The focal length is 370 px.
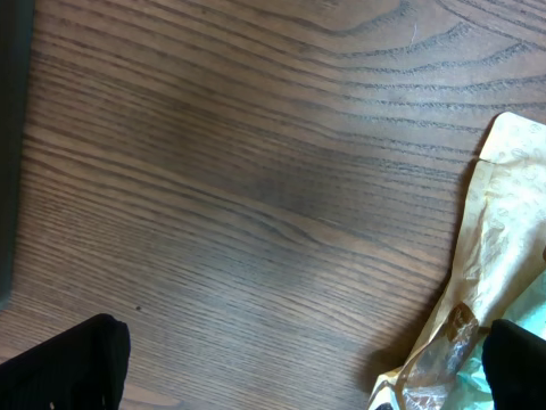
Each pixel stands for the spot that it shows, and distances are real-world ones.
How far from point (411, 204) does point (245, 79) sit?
114 mm

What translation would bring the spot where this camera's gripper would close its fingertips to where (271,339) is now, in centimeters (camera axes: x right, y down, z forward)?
(-0.7, 5.4, 14.7)

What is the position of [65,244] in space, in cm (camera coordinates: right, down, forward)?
(-12.9, 2.5, 23.9)

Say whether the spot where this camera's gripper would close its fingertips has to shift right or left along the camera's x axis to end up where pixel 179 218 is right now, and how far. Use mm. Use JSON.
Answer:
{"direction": "left", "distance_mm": 61}

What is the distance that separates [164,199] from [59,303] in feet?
0.352

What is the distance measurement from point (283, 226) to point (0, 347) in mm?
221

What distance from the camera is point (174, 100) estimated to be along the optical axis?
0.669ft

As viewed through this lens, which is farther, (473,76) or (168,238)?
(168,238)

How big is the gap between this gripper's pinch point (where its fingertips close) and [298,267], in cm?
13.0

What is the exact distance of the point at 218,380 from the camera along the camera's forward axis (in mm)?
257

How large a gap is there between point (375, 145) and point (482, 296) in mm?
98

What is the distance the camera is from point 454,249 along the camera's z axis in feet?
0.684

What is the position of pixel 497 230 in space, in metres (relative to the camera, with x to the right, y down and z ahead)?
(0.117, 0.013, 0.183)

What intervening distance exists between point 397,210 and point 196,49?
0.139 meters

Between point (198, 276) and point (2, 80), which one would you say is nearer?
point (2, 80)

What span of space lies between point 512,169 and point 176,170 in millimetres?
183

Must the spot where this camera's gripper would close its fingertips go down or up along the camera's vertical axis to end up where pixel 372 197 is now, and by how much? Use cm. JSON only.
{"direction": "up", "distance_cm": 3.8}

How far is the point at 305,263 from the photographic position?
0.733ft

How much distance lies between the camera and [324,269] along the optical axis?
22.3 cm

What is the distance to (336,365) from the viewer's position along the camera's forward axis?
0.795 ft

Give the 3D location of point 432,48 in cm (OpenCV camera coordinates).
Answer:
(8.1, -7.9, 18.0)

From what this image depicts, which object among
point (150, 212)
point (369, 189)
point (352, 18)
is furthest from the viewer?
point (150, 212)

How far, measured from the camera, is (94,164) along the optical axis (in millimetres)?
221

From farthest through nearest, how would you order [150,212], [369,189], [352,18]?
[150,212], [369,189], [352,18]

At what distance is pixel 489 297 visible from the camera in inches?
7.22

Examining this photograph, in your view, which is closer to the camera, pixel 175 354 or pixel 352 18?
pixel 352 18

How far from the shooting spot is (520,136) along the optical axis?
184 mm
